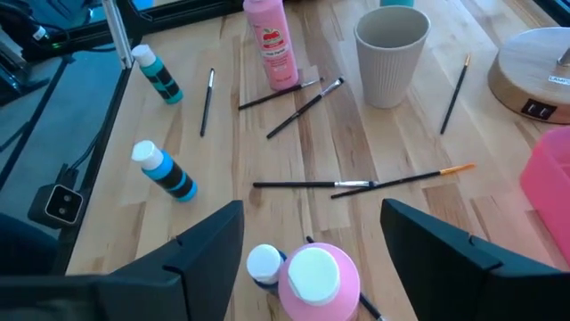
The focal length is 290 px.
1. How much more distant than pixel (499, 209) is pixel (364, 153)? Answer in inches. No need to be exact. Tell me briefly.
Approximately 3in.
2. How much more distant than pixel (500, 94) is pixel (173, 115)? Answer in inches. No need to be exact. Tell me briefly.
Approximately 4in.
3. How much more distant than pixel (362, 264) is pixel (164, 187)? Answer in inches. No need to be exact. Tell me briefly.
Approximately 2in.
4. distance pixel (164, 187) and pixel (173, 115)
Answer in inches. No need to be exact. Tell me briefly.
Close to 7in.
